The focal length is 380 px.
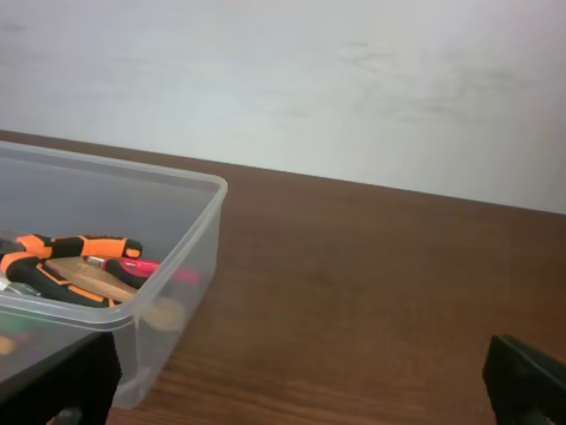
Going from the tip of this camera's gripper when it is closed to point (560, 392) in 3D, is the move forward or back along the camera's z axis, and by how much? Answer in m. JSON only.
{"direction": "back", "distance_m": 0.029}

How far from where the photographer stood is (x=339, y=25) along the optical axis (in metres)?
0.541

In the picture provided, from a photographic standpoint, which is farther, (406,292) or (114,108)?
(114,108)

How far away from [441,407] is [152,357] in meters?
0.210

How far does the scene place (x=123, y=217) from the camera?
390 mm

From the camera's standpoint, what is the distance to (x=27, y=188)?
396 mm

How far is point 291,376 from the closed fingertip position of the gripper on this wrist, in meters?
0.216

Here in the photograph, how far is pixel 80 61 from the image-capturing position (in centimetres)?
62.5

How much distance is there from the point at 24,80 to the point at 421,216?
68.2 cm

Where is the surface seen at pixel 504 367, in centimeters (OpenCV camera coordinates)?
(5.0, 3.5, 8.4)

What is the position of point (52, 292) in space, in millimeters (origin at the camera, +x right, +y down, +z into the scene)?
(-173, 60, 292)

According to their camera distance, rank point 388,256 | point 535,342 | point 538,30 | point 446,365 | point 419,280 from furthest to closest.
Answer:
point 538,30 → point 388,256 → point 419,280 → point 535,342 → point 446,365

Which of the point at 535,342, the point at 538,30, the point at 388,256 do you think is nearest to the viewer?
the point at 535,342

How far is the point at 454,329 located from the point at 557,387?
12.20 inches

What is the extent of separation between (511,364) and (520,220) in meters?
0.573

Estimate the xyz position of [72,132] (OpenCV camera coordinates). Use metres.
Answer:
(-0.370, -0.140, 0.683)

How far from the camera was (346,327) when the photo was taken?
0.339m

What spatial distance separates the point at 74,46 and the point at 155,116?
15.9cm

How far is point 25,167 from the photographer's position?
38.5 centimetres

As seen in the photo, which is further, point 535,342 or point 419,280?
point 419,280

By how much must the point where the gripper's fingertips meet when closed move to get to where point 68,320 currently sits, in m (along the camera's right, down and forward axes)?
(-0.112, 0.021, 0.104)

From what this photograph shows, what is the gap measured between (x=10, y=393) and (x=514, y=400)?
0.320 ft

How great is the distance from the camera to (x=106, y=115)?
2.159 feet

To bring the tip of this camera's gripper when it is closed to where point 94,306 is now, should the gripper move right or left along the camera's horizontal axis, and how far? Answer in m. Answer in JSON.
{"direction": "left", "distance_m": 0.143}

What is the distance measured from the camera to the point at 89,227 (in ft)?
1.326

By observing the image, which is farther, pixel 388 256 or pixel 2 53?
pixel 2 53

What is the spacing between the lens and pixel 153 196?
0.372 m
